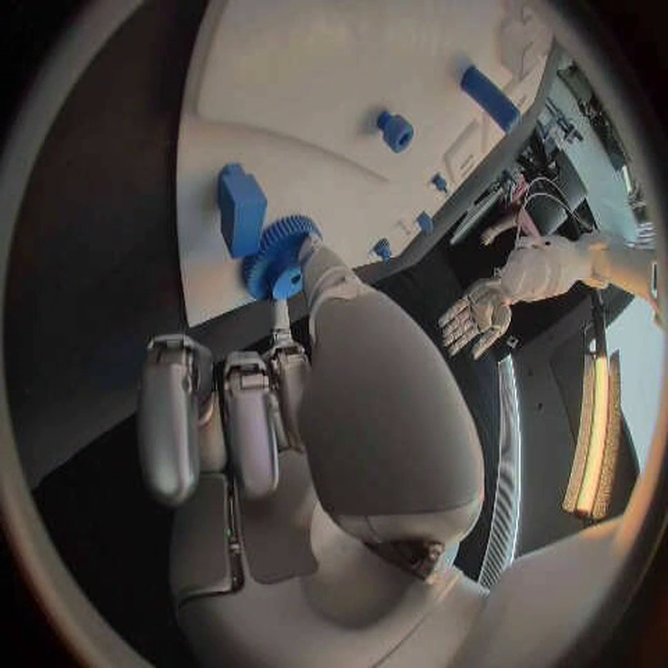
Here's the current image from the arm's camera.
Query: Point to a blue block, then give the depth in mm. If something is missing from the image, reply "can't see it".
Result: (240, 205), 54 mm
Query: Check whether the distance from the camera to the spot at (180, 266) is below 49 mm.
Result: No
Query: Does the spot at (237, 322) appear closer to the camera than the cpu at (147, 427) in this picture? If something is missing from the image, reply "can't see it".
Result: can't see it
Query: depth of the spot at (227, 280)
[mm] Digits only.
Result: 119
